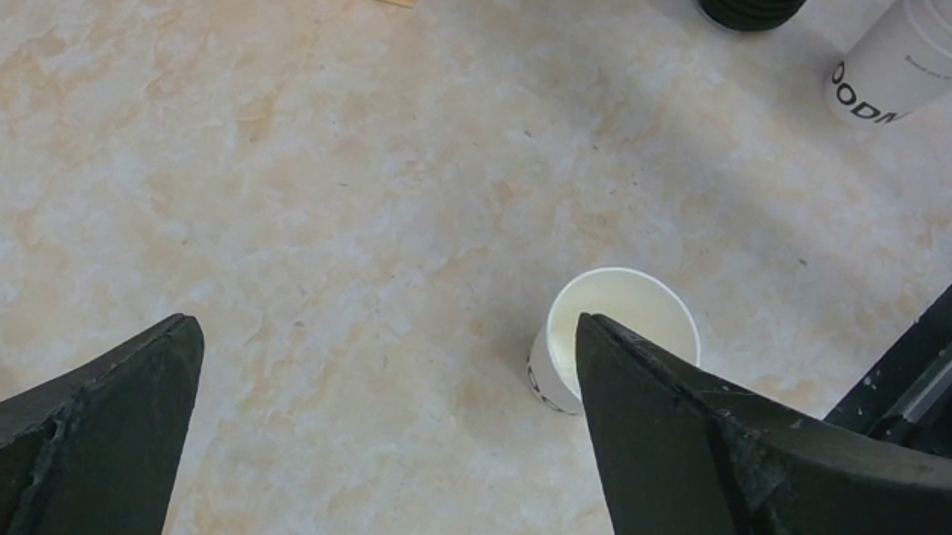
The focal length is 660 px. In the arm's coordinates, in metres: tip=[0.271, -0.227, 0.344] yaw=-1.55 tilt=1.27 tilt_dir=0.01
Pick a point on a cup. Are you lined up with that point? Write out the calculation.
Cup: at (624, 294)
Going straight down, the gripper lands at: (379, 462)
Error right in the picture ≈ 0.149 m
Error up in the picture ≈ 0.090 m
Picture right, in the arm's axes = (cos(yaw), sin(yaw)) = (cos(-1.55), sin(-1.55)) = (0.021, -1.000)
Picture up, in the arm's axes = (-sin(yaw), cos(yaw)) = (1.000, 0.021)
Move = error right * picture right + error up * picture up = 0.149 * (0.021, -1.000) + 0.090 * (1.000, 0.021) = (0.093, -0.147) m
New position = tip + move = (0.271, -0.227) + (0.093, -0.147) = (0.364, -0.374) m
Distance to move = sqrt(0.093^2 + (-0.147)^2) = 0.174 m
Lined up (within 0.02 m)? 0.174 >= 0.02, so no
